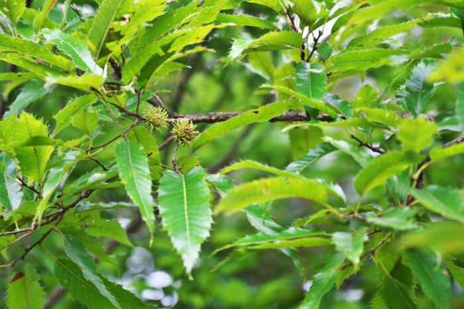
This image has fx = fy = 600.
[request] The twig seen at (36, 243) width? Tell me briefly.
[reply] 3 mm
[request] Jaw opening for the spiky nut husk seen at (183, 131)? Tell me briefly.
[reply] About 25 mm, judging by the image.
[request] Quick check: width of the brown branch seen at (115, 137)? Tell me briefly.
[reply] Close to 3 mm.
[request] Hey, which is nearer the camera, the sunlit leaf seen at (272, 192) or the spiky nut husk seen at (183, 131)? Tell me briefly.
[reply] The sunlit leaf sits closer.
